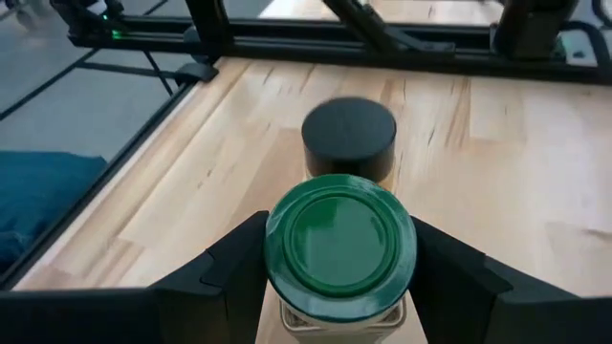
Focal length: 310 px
the green-lidded spice jar seen at [340, 238] camera depth = 8.6 cm
deeper of the spot at pixel [1, 79] and the spot at pixel [598, 167] = the spot at pixel [1, 79]
greater camera distance (the spot at pixel [44, 115], the spot at pixel [57, 203]) = the spot at pixel [44, 115]
the spot at pixel [79, 32] distance from lens = 48.7 cm
the spot at pixel [423, 213]-the spot at pixel [49, 54] closer to camera = the spot at pixel [423, 213]
